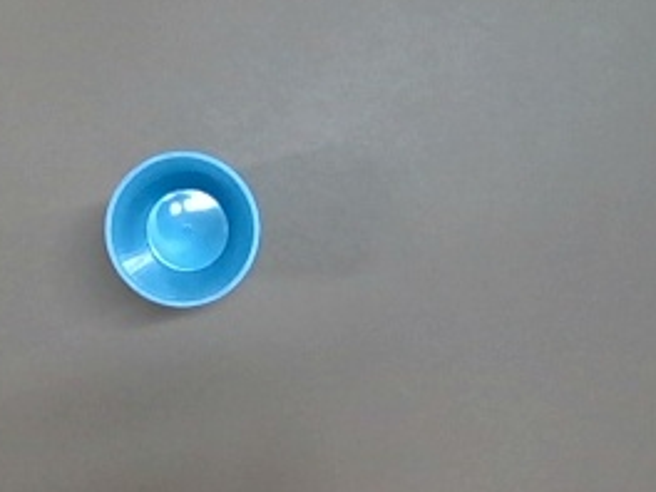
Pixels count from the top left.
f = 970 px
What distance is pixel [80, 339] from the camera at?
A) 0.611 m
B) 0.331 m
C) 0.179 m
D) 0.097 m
A)
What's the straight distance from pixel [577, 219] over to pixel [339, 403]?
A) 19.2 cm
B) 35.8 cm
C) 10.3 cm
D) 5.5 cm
A)
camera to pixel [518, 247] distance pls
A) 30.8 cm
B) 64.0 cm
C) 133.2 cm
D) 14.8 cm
B)
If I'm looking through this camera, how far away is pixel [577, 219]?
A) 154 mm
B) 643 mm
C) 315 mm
B)
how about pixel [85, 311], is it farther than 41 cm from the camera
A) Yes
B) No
A)
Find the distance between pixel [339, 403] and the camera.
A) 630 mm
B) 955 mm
A)
